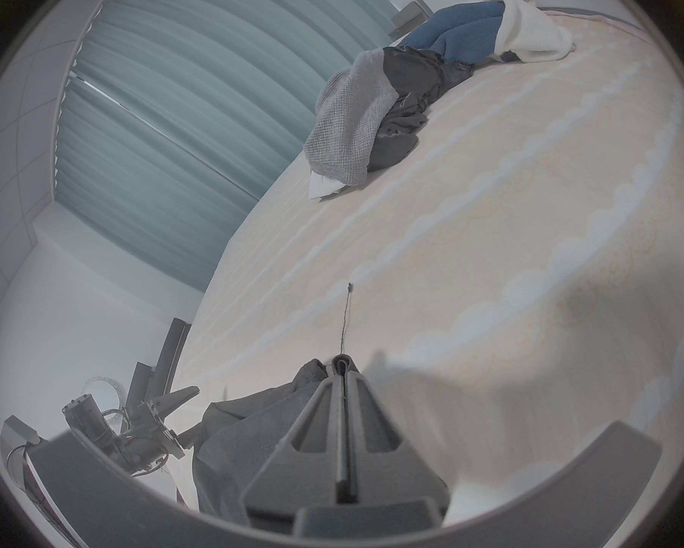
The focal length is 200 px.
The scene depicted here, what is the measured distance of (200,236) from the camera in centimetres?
168.6

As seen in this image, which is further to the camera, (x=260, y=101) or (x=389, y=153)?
(x=260, y=101)

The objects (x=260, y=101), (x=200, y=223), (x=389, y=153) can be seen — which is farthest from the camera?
(x=200, y=223)

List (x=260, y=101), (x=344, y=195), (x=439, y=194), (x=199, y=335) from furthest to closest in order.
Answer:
(x=260, y=101), (x=199, y=335), (x=344, y=195), (x=439, y=194)

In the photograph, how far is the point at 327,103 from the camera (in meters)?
0.23

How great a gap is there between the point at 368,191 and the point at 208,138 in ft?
5.25

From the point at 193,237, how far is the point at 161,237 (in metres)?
0.41

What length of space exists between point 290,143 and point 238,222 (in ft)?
2.76

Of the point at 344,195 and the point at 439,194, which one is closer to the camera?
the point at 439,194

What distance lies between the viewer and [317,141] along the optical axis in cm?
20.4

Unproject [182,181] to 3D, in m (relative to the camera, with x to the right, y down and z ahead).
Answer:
(-1.332, -0.776, 1.264)

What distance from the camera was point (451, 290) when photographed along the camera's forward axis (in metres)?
0.10

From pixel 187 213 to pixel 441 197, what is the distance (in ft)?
6.81

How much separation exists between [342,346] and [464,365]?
3.20 inches

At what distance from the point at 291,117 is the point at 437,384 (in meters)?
1.55

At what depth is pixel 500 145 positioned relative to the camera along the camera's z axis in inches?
4.40

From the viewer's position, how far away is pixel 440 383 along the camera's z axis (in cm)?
8.1

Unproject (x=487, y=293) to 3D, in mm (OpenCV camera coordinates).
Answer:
(73, 10, 85)

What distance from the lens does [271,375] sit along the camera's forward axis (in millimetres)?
178

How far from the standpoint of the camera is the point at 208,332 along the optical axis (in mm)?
488

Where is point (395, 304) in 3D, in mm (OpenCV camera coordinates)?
(34, 20, 122)

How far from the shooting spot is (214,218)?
1.57 meters

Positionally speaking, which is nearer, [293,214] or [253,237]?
[293,214]
